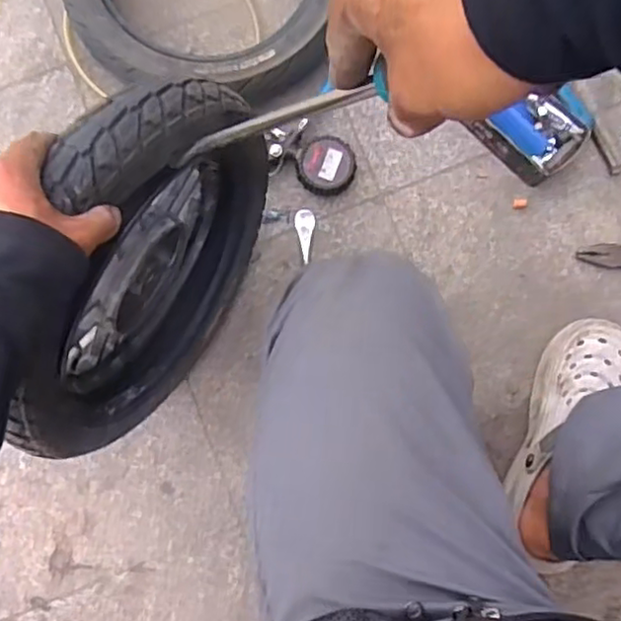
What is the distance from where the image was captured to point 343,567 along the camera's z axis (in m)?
0.45

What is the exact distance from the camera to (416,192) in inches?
32.38

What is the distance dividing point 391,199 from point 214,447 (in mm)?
366

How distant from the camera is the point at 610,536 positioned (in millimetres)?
621

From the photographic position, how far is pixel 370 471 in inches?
18.41

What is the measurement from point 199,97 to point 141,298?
0.22 m

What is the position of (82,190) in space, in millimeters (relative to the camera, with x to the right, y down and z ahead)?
(-157, -83, 458)

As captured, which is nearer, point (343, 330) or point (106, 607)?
point (343, 330)

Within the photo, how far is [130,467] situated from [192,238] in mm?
279

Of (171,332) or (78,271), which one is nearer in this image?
(78,271)

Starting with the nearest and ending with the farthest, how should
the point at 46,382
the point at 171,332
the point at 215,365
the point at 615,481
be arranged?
the point at 46,382
the point at 615,481
the point at 171,332
the point at 215,365

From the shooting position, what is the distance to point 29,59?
83.6 cm

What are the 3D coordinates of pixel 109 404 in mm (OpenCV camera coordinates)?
(-192, 89, 639)

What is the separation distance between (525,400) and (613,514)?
0.646ft

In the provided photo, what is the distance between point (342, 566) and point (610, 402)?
0.36m

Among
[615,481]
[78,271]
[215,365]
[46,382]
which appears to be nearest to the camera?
[78,271]

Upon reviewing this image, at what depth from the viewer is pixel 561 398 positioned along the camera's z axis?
726 mm

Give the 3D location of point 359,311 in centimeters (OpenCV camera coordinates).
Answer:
(3.8, 0.1, 51.9)

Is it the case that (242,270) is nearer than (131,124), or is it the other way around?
(131,124)

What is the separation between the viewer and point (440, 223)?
817 mm

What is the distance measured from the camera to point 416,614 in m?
0.43

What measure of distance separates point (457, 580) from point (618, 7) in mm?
386

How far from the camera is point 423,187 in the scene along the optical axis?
2.702ft
